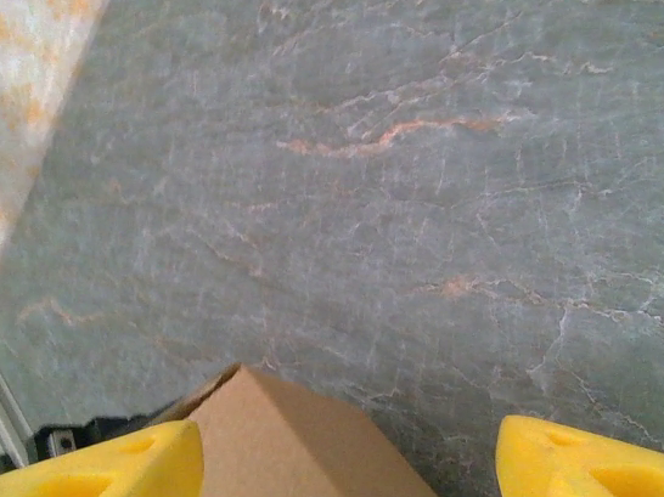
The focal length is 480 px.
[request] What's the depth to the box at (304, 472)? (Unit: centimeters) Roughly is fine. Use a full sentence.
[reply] From where the picture was taken, the box at (304, 472) is about 12 centimeters away.
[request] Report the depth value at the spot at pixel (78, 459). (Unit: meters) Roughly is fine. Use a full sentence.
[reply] Seen from the camera, the spot at pixel (78, 459) lies at a depth of 0.08 meters.
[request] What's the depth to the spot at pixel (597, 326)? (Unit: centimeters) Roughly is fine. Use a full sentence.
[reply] Looking through the camera, the spot at pixel (597, 326) is about 23 centimeters away.
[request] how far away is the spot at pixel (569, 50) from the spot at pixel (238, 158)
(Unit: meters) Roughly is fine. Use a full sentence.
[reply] distance from the spot at pixel (238, 158) to the spot at pixel (569, 50) is roughly 0.25 meters
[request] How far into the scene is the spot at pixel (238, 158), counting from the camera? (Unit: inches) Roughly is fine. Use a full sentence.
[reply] Measured from the camera, the spot at pixel (238, 158) is 16 inches away.
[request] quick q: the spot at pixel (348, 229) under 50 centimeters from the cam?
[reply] Yes
